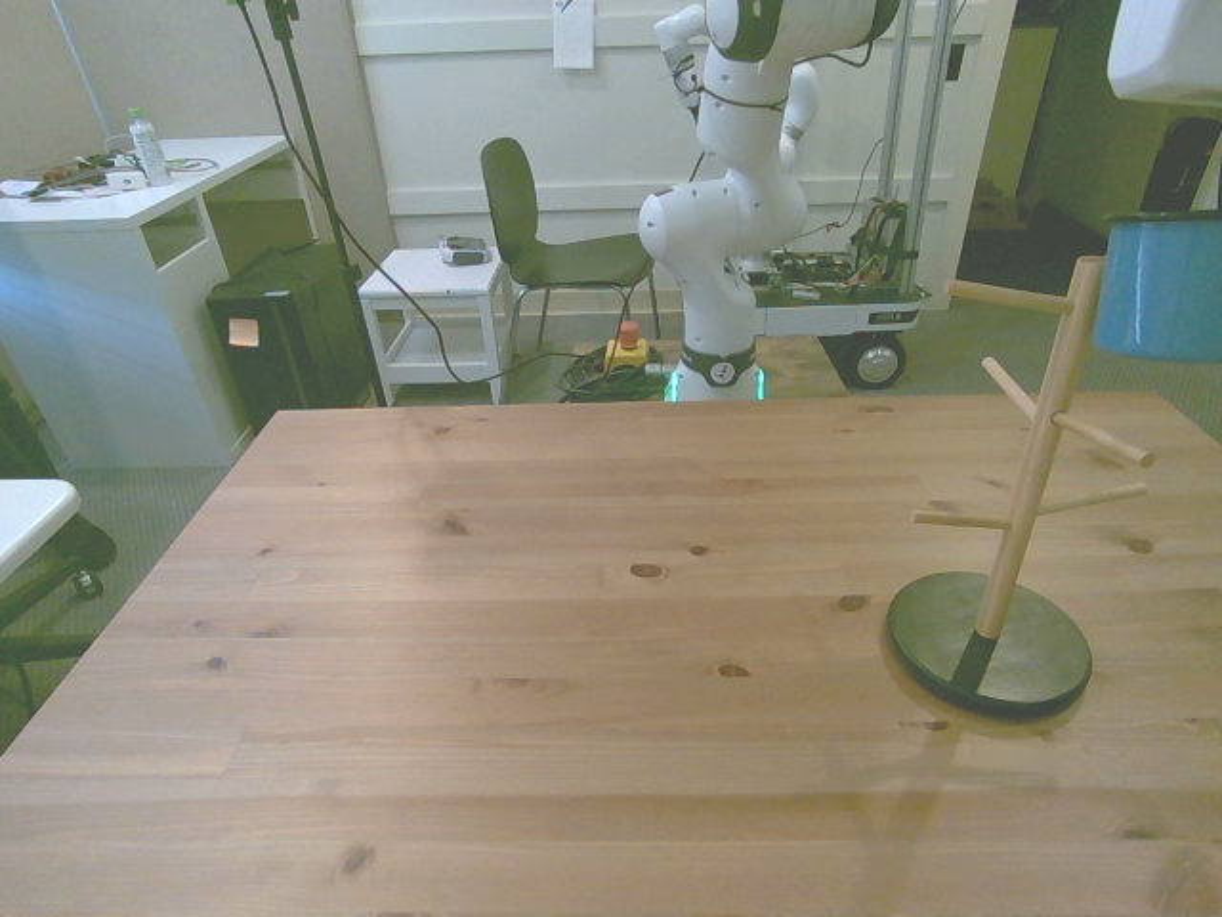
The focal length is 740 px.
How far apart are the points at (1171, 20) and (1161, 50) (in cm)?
1.4
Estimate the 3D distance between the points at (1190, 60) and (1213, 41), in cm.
1.5
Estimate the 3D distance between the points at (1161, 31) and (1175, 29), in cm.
0.6
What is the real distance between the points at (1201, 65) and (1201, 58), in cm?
0.4
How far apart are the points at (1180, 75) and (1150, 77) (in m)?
0.013
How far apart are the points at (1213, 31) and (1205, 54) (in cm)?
1.1
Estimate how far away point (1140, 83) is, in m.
0.387
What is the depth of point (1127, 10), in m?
0.393
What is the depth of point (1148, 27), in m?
0.378
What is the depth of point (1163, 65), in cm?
37.3
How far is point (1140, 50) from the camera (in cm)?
38.1
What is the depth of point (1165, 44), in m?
0.369
